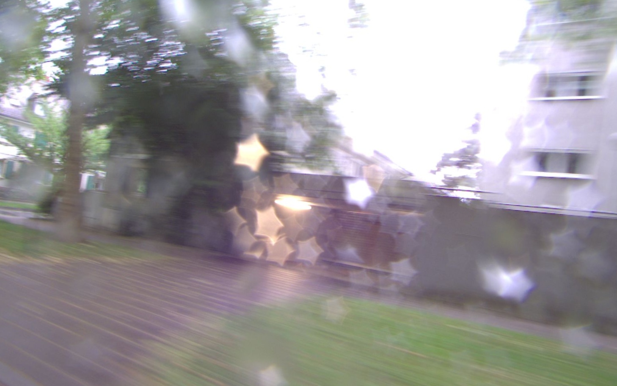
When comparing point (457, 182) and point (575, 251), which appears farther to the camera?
point (457, 182)

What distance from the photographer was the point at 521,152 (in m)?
15.7

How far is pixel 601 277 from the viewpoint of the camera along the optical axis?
31.2 ft

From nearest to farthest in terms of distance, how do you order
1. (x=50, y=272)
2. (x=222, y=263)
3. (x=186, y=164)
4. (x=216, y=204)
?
1. (x=50, y=272)
2. (x=222, y=263)
3. (x=186, y=164)
4. (x=216, y=204)

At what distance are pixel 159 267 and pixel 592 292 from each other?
931 centimetres

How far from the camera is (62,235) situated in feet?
33.9

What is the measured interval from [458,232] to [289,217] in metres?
7.19

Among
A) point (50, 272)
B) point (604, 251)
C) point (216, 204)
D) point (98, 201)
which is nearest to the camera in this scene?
point (50, 272)

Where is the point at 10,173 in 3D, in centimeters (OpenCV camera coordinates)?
(-2567, -152, 3698)

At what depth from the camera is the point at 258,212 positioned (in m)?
14.1

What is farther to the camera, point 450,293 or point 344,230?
point 344,230

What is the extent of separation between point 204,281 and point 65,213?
14.9 ft

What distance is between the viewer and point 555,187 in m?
14.9

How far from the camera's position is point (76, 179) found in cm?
1068

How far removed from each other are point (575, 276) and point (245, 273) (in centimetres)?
740

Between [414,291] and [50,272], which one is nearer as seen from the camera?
[50,272]

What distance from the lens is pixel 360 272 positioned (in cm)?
1554

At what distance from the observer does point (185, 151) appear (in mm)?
17267

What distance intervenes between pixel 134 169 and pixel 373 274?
14335 millimetres

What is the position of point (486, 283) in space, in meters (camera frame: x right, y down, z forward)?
(4.11, 2.01, 9.39)

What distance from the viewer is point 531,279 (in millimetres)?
8928

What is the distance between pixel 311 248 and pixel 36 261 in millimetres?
10576

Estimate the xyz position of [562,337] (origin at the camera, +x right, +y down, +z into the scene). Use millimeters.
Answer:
(4049, 2218, 6421)
